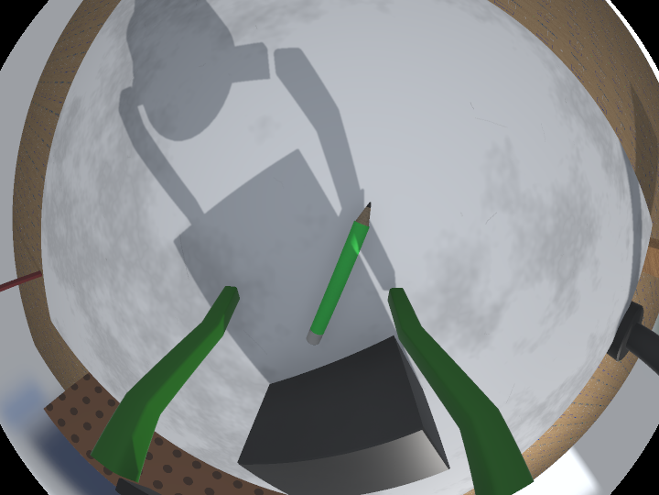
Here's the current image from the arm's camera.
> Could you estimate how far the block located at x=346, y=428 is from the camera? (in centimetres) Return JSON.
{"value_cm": 8.1}
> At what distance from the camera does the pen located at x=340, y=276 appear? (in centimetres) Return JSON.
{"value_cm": 12.0}
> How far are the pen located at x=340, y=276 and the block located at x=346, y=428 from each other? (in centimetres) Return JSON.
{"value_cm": 7.6}
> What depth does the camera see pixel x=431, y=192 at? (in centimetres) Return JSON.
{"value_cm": 11.7}
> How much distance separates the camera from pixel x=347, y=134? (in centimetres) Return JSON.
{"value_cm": 11.4}
